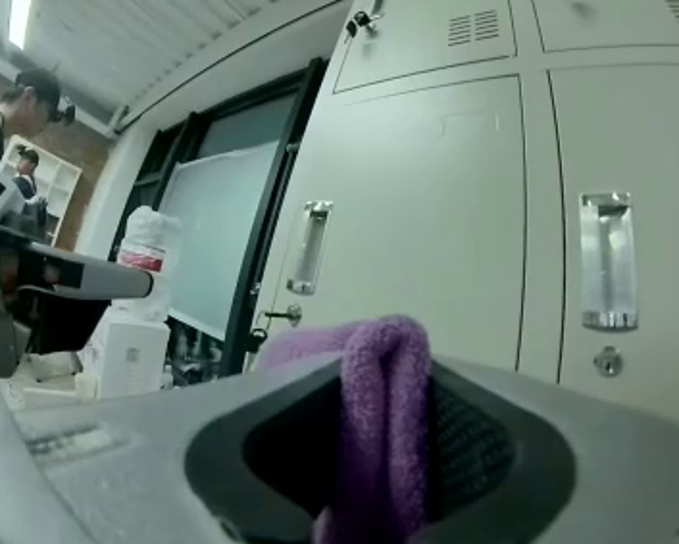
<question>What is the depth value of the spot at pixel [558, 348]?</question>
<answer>0.184 metres.</answer>
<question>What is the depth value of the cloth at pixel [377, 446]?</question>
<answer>0.084 metres.</answer>
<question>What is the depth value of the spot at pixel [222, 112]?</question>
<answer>2.577 metres.</answer>
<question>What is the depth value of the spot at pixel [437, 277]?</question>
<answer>0.249 metres.</answer>
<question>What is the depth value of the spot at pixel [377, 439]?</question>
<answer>0.085 metres.</answer>
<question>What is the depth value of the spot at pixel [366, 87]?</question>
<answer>0.347 metres.</answer>
